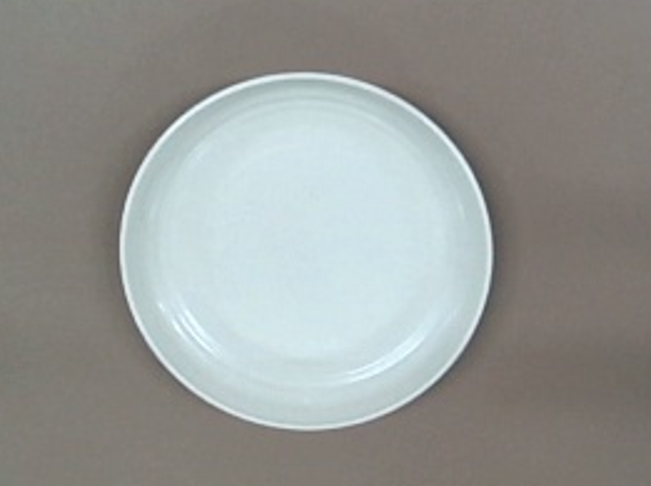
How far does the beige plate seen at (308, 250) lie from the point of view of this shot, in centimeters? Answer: It's 53.8 centimeters away.
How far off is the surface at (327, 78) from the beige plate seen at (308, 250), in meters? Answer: I get 0.099 meters.
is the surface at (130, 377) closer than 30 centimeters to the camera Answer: no
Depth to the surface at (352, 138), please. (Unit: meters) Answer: The depth is 0.520 meters.
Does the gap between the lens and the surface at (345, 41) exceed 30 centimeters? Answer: yes
